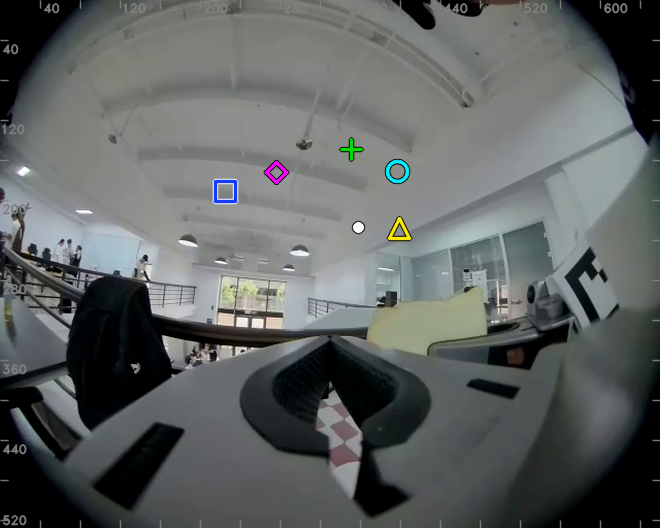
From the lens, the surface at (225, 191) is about 11.5 feet away.
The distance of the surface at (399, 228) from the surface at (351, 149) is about 5.5 feet.
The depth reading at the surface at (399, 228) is 7.9 feet.
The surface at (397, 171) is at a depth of 8.1 feet.
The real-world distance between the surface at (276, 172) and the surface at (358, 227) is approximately 7.4 feet.
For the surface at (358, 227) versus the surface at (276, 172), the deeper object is the surface at (358, 227).
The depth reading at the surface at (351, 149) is 8.0 feet.
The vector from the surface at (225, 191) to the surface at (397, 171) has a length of 13.7 feet.
